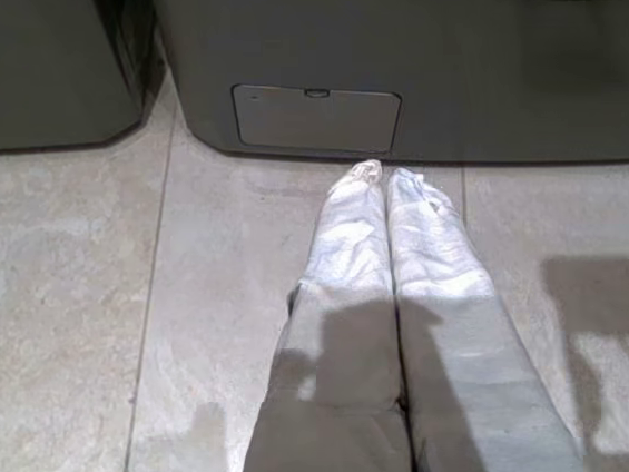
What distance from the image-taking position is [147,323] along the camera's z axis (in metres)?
0.757

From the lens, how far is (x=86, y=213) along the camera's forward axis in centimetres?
80.9

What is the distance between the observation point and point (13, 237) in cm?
79.5

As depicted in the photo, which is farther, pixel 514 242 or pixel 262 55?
pixel 514 242

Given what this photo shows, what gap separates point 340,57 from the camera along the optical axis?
648 millimetres

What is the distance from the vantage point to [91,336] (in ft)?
2.465

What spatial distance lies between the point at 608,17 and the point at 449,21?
0.425ft

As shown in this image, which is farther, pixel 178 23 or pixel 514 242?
pixel 514 242

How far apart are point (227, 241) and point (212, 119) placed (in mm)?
132

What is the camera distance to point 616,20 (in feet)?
1.969

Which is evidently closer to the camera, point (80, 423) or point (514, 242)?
point (80, 423)

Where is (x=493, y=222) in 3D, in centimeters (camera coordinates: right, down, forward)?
(19.8, -1.5, 80.7)

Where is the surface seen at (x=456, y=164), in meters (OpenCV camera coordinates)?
(0.163, -0.082, 0.835)

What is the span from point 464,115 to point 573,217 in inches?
7.46

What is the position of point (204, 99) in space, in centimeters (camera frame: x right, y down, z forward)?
(-11.1, -13.7, 73.5)

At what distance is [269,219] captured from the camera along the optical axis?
31.74 inches

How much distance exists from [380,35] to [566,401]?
0.406 metres

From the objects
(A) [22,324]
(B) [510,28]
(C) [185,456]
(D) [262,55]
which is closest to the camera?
(B) [510,28]

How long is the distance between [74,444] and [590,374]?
20.46 inches

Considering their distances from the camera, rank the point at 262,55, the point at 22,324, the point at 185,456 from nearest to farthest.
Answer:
the point at 262,55
the point at 185,456
the point at 22,324

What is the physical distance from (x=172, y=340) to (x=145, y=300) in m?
0.053

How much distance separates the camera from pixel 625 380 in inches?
29.00

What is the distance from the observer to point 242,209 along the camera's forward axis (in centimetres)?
81.1
